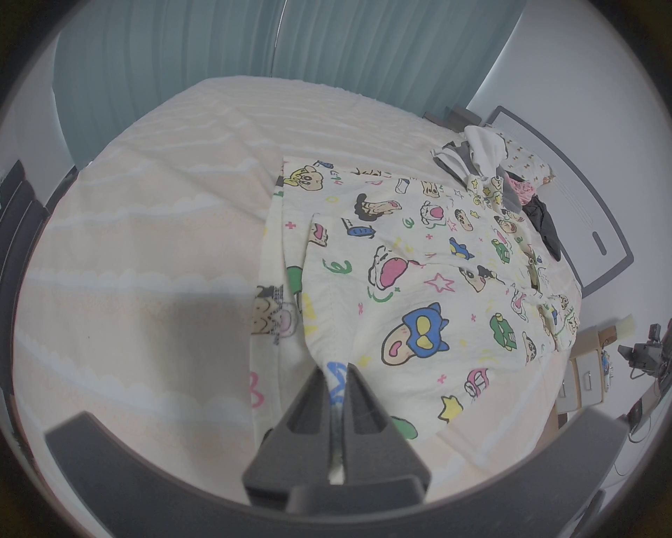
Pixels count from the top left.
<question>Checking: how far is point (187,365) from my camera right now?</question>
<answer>Roughly 8.1 centimetres from the viewpoint.</answer>
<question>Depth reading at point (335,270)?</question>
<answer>Its depth is about 11.1 centimetres.</answer>
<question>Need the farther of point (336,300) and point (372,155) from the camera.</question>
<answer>Point (372,155) is farther.</answer>
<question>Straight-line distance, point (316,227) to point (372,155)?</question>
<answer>roughly 23.6 centimetres</answer>
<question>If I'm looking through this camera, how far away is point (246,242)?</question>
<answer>The depth is 12.9 centimetres.</answer>
